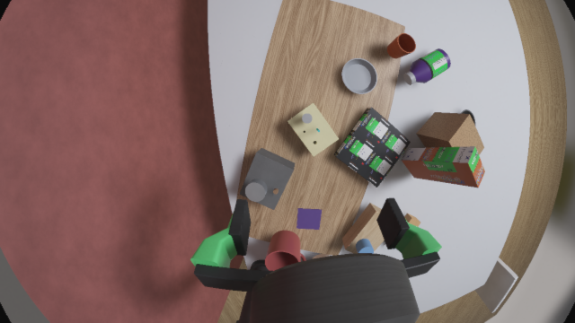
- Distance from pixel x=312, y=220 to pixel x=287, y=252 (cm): 11.2 cm
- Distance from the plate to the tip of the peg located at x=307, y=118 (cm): 2.9 cm
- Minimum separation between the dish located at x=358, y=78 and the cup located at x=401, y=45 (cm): 6.3 cm
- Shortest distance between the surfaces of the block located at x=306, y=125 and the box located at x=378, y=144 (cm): 2.1 cm
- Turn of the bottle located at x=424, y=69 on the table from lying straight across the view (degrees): 33°
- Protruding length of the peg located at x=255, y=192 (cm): 2.4 cm
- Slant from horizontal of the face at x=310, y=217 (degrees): 0°
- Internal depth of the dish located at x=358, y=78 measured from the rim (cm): 1.6 cm
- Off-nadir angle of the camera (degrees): 14°
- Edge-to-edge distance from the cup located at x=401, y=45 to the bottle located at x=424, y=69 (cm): 2.5 cm
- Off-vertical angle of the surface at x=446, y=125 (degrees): 0°
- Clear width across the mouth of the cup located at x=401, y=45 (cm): 4.4 cm
